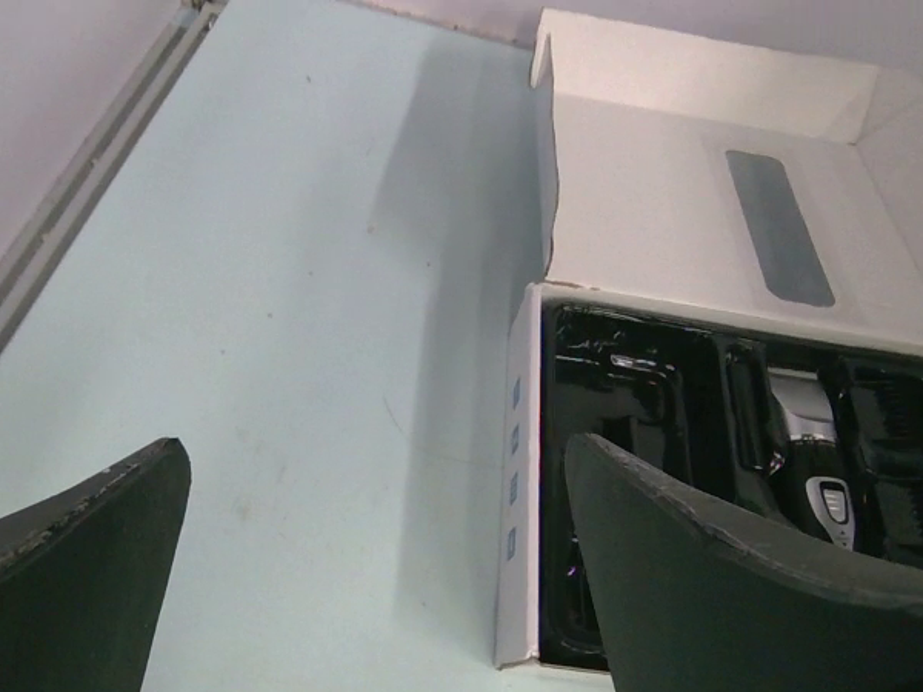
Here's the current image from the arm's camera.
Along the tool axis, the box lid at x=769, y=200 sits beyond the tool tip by 0.306 metres.
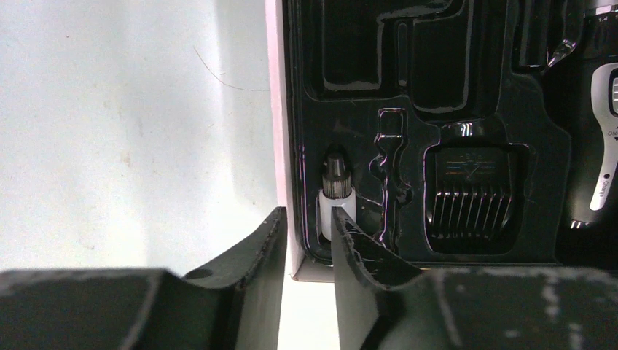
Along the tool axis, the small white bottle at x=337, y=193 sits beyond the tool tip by 0.025 metres.
